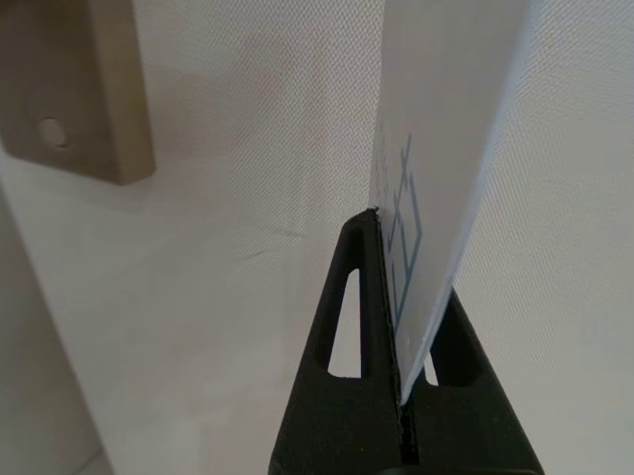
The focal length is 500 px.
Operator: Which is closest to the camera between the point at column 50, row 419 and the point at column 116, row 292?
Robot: The point at column 116, row 292
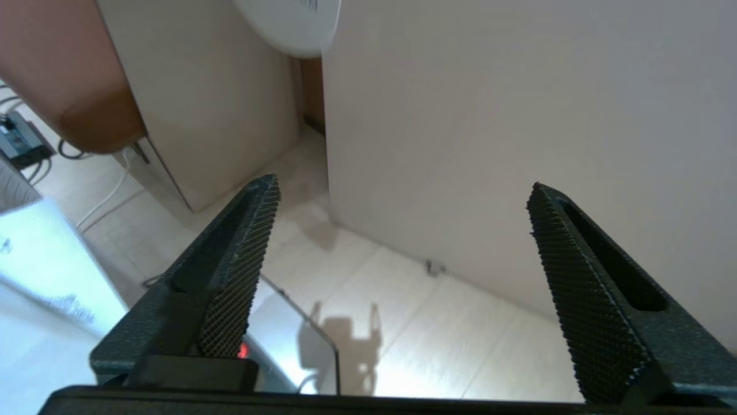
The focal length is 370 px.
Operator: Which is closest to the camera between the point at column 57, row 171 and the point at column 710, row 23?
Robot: The point at column 710, row 23
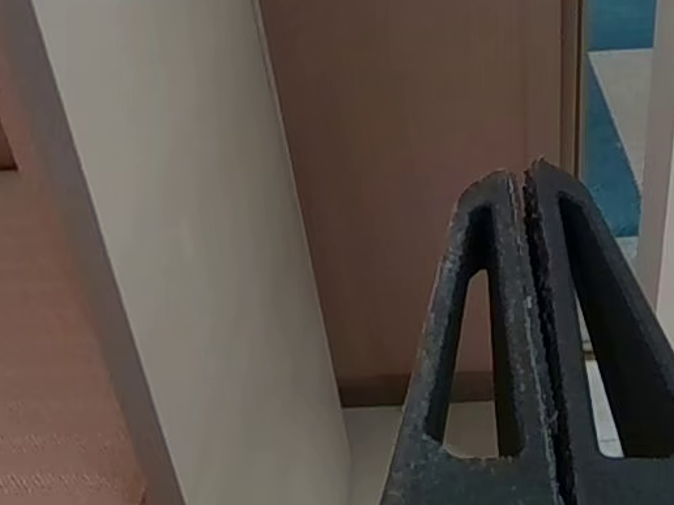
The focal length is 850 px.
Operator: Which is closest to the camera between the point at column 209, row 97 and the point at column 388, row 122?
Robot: The point at column 209, row 97
